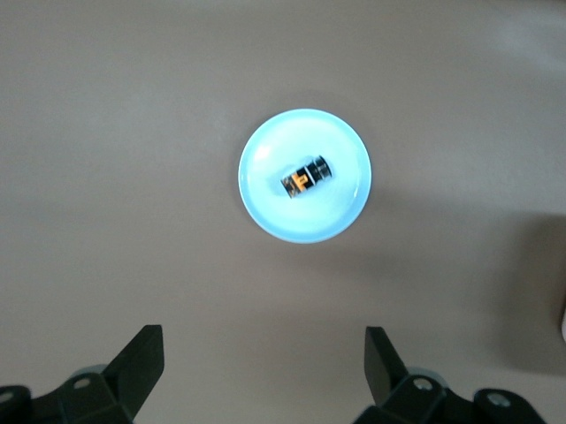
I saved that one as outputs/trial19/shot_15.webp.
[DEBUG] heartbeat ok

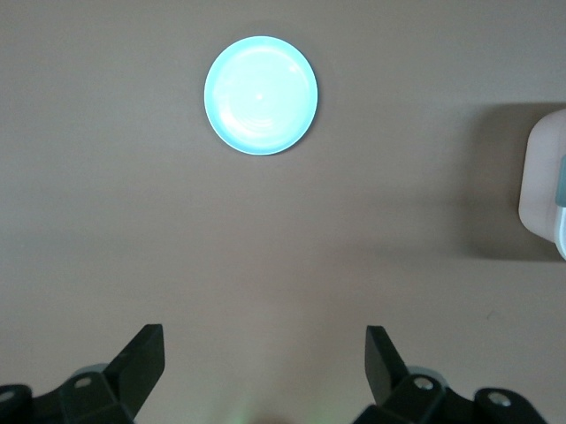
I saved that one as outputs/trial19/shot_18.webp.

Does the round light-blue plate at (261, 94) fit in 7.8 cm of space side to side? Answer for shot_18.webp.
nope
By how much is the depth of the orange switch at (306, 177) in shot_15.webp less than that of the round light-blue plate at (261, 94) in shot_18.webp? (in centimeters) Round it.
10 cm
